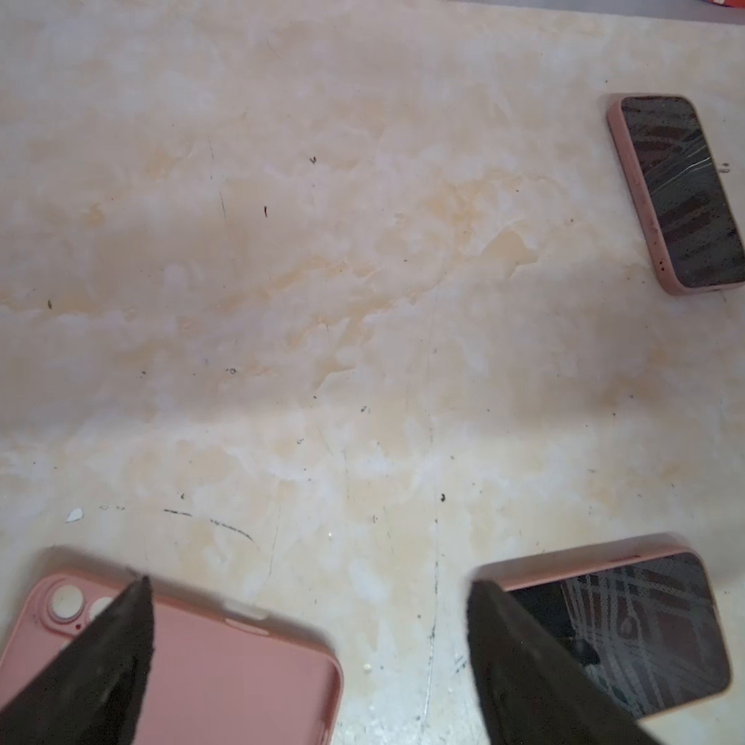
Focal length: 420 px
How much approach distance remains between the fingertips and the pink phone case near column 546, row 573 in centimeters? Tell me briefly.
Around 10.2 cm to go.

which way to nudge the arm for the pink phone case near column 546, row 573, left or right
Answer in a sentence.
For the pink phone case near column 546, row 573, it's right.

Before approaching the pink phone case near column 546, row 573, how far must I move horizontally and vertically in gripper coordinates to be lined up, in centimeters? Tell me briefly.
Go 13.6 cm to the right and 11.8 cm down.

